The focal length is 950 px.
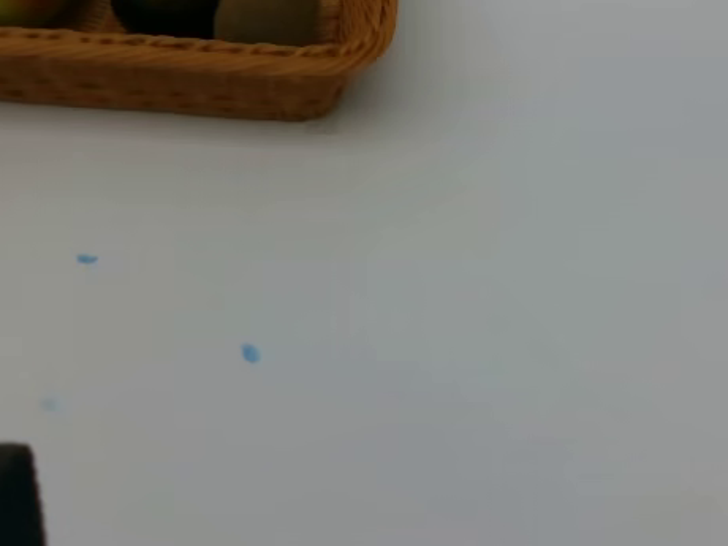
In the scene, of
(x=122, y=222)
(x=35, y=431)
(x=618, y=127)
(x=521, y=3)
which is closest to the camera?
(x=35, y=431)

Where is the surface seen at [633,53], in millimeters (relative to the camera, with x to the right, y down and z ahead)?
(186, -151, 653)

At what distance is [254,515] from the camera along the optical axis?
1.370 feet

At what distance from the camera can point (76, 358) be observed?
1.534 feet

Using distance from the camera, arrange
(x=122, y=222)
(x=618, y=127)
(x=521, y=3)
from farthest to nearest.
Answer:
1. (x=521, y=3)
2. (x=618, y=127)
3. (x=122, y=222)

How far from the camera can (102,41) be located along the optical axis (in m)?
0.51

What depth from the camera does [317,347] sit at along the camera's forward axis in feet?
1.57

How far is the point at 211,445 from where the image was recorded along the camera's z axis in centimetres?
43.9

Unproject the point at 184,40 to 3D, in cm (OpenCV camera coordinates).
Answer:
(-9.7, -12.5, 51.2)

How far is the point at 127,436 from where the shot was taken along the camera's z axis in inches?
17.37

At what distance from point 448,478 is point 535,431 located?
0.05m

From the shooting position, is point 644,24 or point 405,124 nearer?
point 405,124

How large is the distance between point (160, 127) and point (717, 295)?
0.34 m

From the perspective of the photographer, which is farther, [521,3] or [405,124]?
[521,3]

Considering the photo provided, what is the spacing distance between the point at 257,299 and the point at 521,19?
31.3 cm

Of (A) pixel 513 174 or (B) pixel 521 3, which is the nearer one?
(A) pixel 513 174

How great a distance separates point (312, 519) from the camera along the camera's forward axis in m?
0.42

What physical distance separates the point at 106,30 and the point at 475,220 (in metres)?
0.27

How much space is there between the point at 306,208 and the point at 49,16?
7.68 inches

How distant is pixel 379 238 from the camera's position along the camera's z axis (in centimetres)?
52.9

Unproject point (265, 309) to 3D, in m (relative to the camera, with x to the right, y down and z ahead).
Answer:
(-0.051, 0.019, 0.492)

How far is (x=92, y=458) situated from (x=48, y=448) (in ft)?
0.07

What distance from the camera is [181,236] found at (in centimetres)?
52.4
